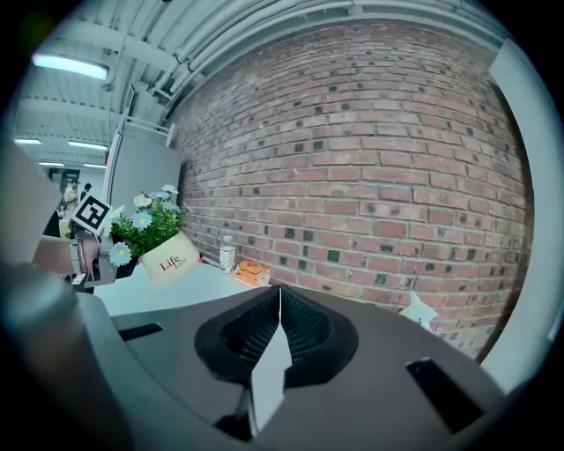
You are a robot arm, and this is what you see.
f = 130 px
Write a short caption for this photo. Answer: A gripper's view of potted flowers beside a brick wall.
Identify the one closer to the camera: pixel (361, 115) or pixel (307, 306). Reply in plain English. Answer: That's pixel (307, 306).
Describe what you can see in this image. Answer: A wide-angle view from a gripper shows a brick wall behind a light table that holds a potted bunch of white and pale blue flowers, a small white container and an orange packet, with pipes and lights on the ceiling above.
How far off is the cream pot at (172, 257) from whoever took this picture in mm? Reply in plain English. Answer: About 215 mm.
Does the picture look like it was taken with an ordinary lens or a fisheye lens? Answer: A fisheye lens
